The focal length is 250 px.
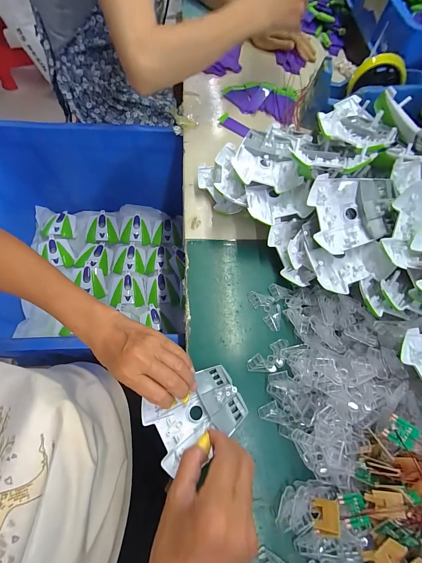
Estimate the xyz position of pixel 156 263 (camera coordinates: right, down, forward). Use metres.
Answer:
(-0.162, -0.053, 0.741)

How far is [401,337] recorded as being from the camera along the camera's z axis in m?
0.284

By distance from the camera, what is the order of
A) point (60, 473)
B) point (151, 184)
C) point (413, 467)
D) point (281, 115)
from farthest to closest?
point (151, 184) → point (281, 115) → point (60, 473) → point (413, 467)

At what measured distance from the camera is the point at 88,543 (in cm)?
29.6

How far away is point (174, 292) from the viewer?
73.9 cm

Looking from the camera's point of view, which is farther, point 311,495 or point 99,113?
point 99,113

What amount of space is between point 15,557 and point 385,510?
345 millimetres

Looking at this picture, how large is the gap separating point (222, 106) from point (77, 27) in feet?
1.021

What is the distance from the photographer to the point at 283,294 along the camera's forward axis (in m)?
0.367

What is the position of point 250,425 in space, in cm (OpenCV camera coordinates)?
(4.9, 17.6, 30.7)

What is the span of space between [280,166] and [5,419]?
456mm

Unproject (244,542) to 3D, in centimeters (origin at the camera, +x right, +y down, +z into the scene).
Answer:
(2.4, 19.0, 18.3)

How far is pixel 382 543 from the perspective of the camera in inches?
10.03

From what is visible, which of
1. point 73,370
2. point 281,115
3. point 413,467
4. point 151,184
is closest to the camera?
point 413,467

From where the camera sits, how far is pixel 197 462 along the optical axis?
0.231 metres

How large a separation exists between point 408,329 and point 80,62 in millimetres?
756

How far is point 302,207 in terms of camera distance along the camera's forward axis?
35.4 cm

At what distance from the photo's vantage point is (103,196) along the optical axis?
2.471 feet

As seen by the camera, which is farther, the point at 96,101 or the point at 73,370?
the point at 96,101

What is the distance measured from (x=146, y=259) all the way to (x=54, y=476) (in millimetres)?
553

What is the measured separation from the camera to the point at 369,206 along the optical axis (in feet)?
1.090

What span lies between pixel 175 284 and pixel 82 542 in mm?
541

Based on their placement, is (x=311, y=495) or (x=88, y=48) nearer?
(x=311, y=495)
